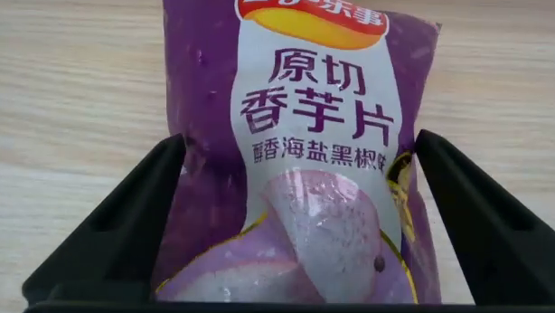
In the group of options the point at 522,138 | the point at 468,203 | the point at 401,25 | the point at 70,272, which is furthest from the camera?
the point at 522,138

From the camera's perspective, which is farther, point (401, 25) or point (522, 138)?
point (522, 138)

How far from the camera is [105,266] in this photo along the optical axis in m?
0.066

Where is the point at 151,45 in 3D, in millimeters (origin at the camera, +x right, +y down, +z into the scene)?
(-95, -83, 222)

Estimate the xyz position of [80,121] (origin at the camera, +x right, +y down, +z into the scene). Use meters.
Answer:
(-0.131, -0.023, 0.198)

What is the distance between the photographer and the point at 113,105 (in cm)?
20.2

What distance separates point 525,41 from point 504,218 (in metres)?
0.235

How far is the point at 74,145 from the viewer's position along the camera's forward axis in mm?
191

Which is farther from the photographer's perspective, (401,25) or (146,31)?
(146,31)

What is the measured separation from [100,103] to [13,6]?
130 millimetres

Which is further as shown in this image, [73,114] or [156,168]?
[73,114]

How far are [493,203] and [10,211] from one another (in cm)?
23.8

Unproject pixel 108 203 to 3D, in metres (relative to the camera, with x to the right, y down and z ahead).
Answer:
(-0.047, 0.013, 0.082)

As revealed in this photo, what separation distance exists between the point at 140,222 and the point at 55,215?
0.437 ft

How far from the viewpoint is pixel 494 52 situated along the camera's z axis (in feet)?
0.756

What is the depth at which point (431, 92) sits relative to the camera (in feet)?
0.698

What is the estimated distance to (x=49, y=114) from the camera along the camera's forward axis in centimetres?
20.1

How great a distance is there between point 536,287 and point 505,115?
0.617 feet

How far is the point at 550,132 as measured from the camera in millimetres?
202

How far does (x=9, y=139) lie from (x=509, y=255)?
0.264m

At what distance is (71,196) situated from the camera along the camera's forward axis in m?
0.178

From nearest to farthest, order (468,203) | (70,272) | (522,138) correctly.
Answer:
1. (70,272)
2. (468,203)
3. (522,138)

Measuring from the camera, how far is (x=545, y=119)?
0.677ft
